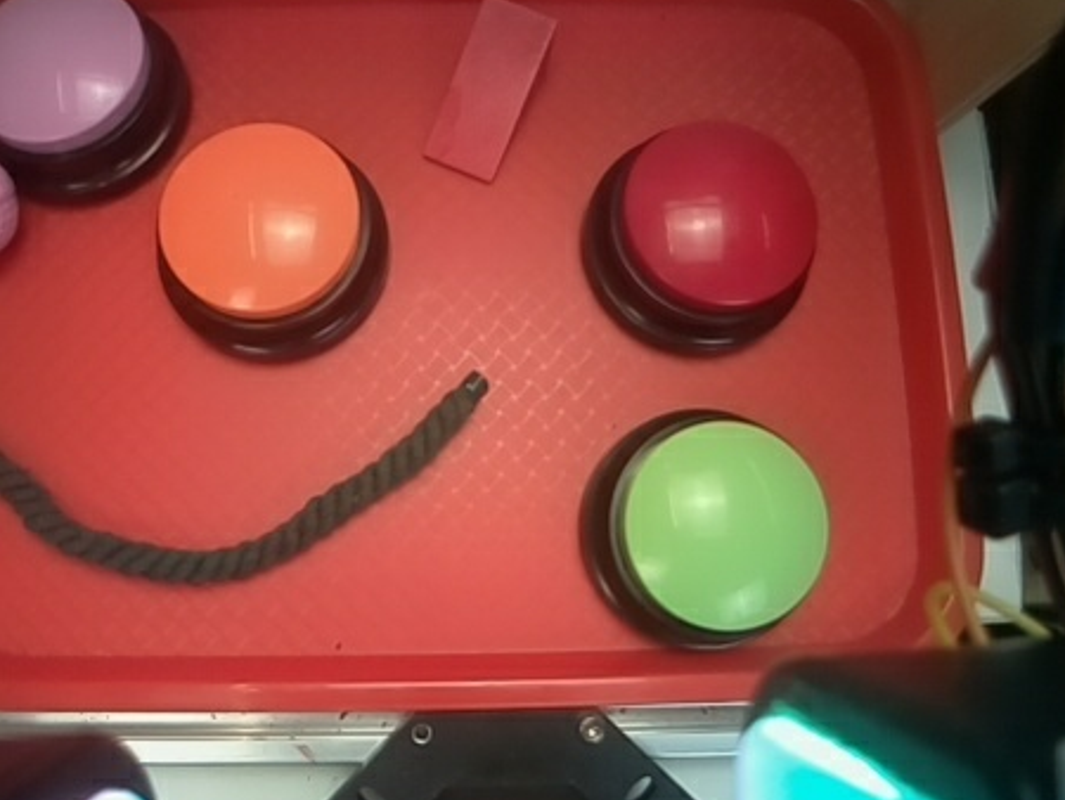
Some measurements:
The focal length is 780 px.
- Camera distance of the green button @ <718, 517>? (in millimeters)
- 260 millimeters, roughly.
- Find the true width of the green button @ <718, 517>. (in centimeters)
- About 7.3 centimeters.
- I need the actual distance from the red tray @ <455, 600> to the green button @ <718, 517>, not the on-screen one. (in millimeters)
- About 97 millimeters.
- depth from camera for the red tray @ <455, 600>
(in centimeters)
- About 28.8 centimeters.
